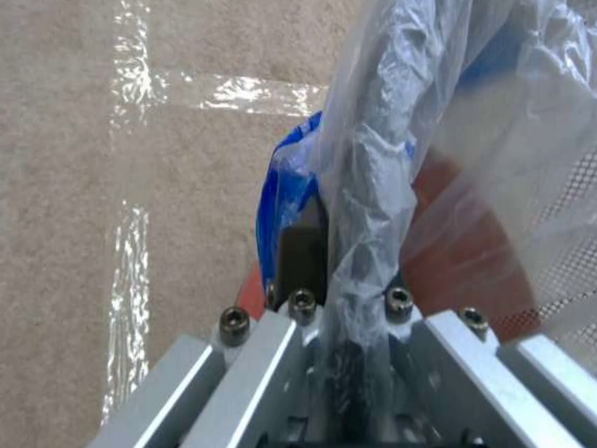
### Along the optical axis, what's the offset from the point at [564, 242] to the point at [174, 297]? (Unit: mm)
approx. 180 millimeters

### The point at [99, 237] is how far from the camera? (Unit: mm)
approx. 352 millimeters

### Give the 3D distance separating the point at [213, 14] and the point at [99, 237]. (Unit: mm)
approx. 277 millimeters

